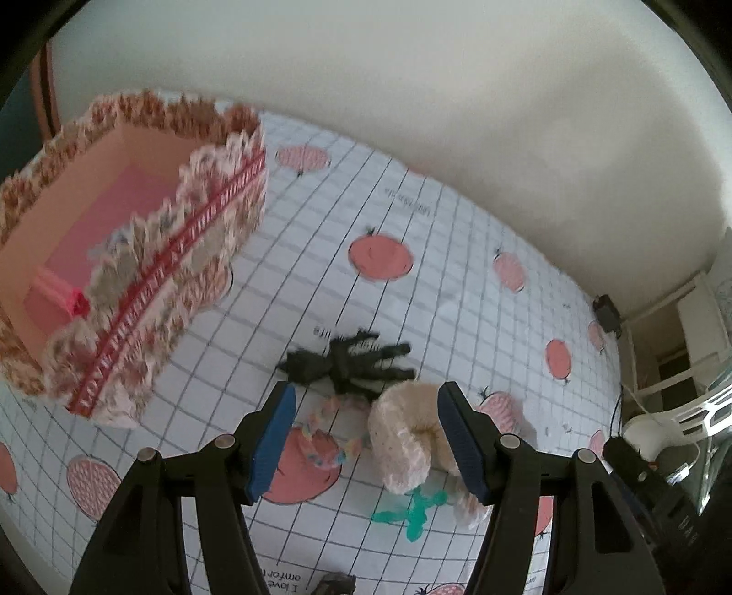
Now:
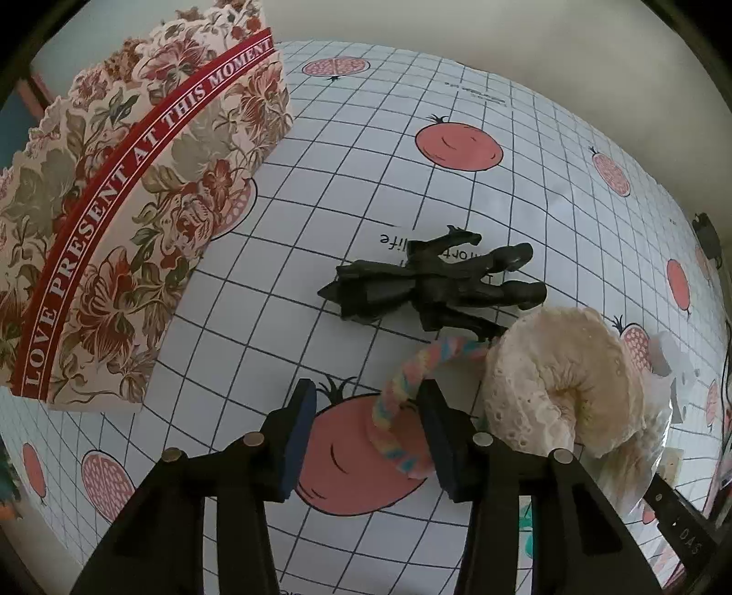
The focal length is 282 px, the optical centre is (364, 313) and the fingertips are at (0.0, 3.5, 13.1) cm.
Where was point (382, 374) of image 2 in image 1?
[309, 415]
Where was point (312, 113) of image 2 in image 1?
[278, 210]
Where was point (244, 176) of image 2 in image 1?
[225, 264]
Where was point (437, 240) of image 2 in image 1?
[347, 340]
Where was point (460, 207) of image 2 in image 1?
[370, 310]
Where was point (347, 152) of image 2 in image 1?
[299, 255]
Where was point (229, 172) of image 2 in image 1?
[218, 263]
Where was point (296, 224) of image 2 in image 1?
[259, 311]
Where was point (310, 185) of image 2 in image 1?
[270, 281]
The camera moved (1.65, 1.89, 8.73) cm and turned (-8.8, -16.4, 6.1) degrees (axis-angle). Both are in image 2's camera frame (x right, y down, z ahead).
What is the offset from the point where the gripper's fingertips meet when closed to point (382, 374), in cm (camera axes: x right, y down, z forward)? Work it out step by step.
Match in image 1: (309, 415)
Lens distortion: too large to triangulate
Depth ~ 13.3 cm
Right of the camera = (x - centre x) * depth / focal length = (382 - 364) * 13.3 / 282 = 0.8 cm
Down from the camera = (y - centre y) * depth / focal length = (374 - 313) * 13.3 / 282 = 2.9 cm
Offset = (right, down, depth) - fingertips = (0.8, 2.9, 13.3) - (0.0, 3.5, 13.1) = (0.8, -0.6, 0.2) cm
Would closing now pinch that exact spot? yes
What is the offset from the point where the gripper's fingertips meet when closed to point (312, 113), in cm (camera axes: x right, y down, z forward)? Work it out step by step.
Match in image 1: (278, 210)
Lens distortion: too large to triangulate
Depth ~ 18.7 cm
Right of the camera ~ -4.3 cm
Down from the camera ~ -16.5 cm
Offset = (right, down, depth) - fingertips = (-4.3, -16.5, 18.7) - (0.0, 3.5, 13.1) = (-4.3, -20.0, 5.6) cm
Would closing now pinch that exact spot? no
